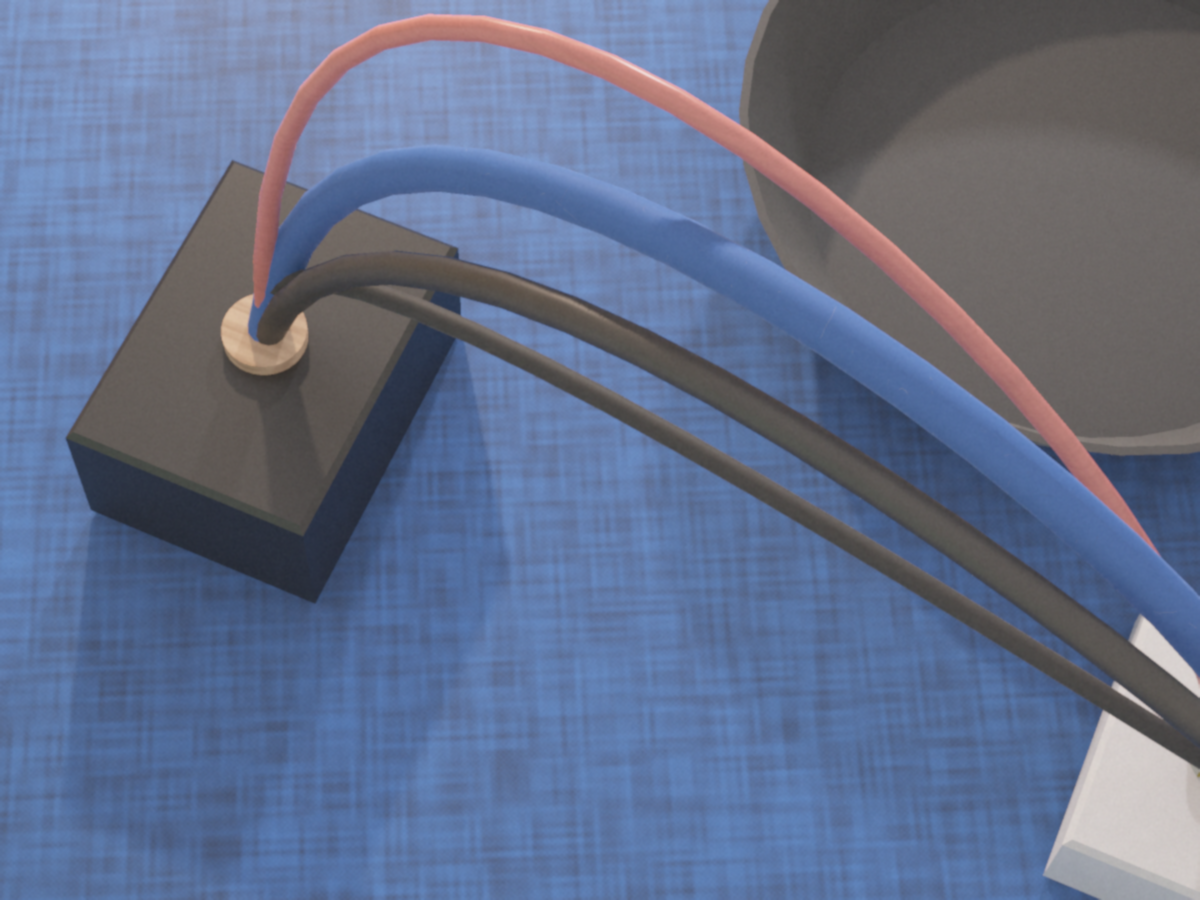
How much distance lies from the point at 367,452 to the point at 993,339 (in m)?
0.215

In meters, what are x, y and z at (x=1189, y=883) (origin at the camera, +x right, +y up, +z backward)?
(0.170, -0.125, -0.726)

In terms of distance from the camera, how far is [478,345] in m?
0.707

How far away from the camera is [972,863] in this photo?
0.762m

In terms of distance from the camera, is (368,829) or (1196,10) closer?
(368,829)

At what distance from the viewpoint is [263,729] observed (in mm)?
775

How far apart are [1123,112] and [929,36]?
73 mm

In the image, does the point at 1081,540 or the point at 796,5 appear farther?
the point at 796,5

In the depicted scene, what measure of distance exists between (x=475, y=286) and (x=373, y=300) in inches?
3.70

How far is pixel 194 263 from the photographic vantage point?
78.5cm

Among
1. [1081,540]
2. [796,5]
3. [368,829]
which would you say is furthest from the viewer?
[796,5]

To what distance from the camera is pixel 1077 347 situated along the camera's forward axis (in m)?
0.839

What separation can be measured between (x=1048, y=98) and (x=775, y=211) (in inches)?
4.99

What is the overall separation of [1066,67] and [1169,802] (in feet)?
0.930

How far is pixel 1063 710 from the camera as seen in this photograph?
78.5cm

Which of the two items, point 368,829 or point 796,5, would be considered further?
point 796,5

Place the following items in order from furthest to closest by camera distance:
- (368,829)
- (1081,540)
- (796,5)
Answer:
(796,5)
(368,829)
(1081,540)

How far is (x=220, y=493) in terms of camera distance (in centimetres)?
75.0

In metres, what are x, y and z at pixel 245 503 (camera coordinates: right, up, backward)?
(-0.105, -0.016, -0.749)

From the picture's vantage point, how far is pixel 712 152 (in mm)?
875

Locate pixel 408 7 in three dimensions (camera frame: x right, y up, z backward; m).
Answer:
(-0.068, 0.158, -0.899)

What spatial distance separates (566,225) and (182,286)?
144 millimetres

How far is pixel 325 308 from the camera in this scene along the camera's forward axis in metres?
0.779
